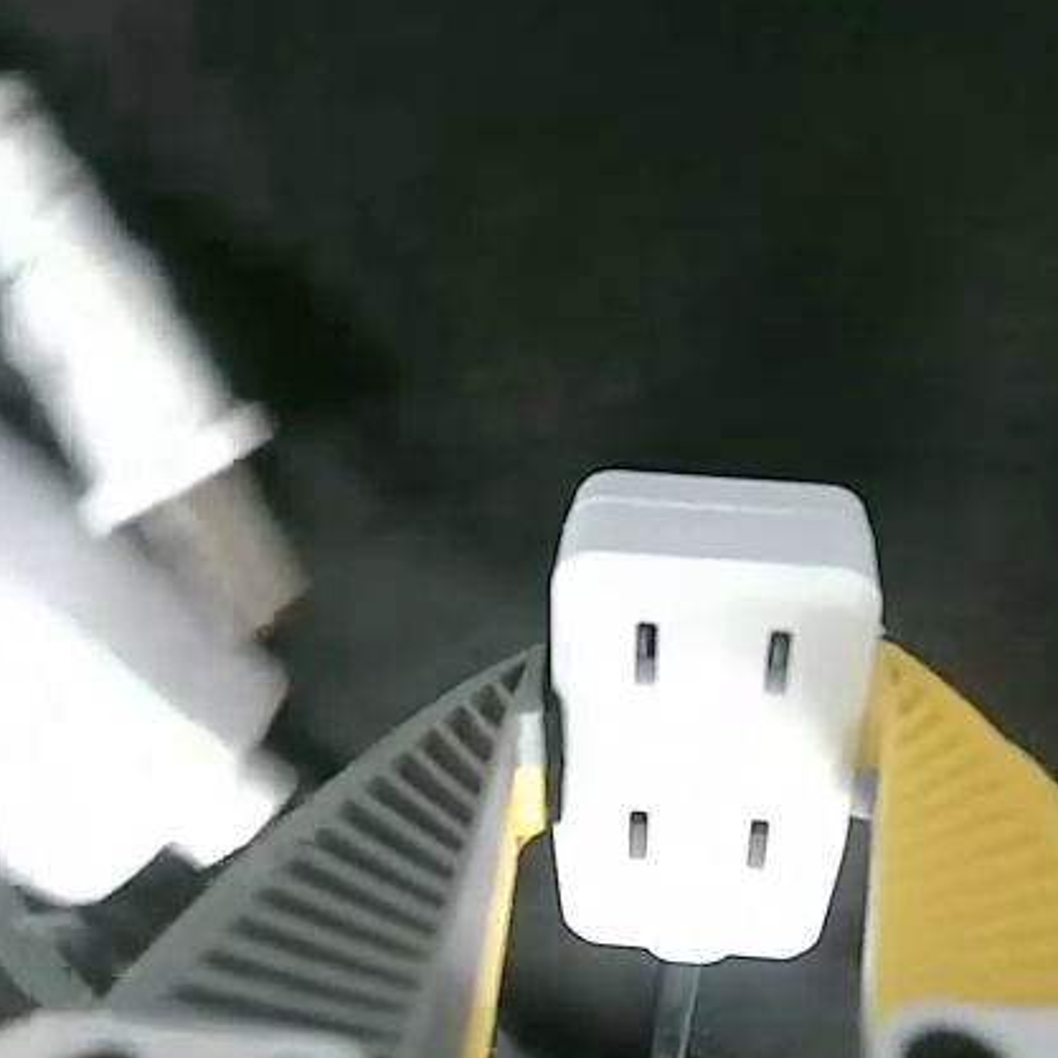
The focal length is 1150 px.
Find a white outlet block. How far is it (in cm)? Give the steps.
Pixel: (719, 582)
Edges: (554, 710), (857, 732)
Size in pixels = sqrt((857 - 554)^2 + (732 - 710)^2) = 304 px
Real size: about 3.0 cm
Depth = focal length * real size / size in pixels = 1150 * 3.0 / 304 = 11.3 cm
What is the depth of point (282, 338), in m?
0.120
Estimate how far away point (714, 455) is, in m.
0.128
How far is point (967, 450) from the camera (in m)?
0.129
